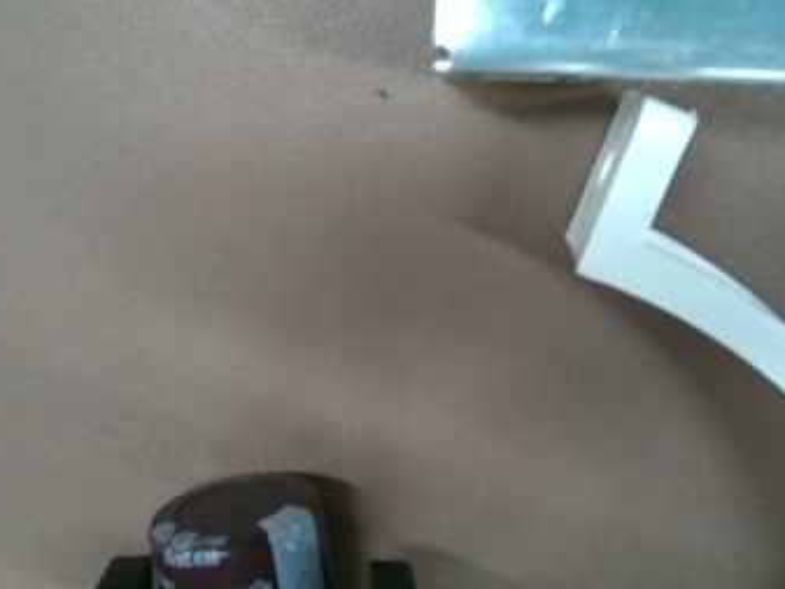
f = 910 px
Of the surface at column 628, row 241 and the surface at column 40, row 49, the surface at column 40, row 49 is lower.
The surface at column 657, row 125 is 0.8 inches above the tabletop.
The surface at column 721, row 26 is 1.4 inches above the tabletop.
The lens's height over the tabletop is 5.9 inches.
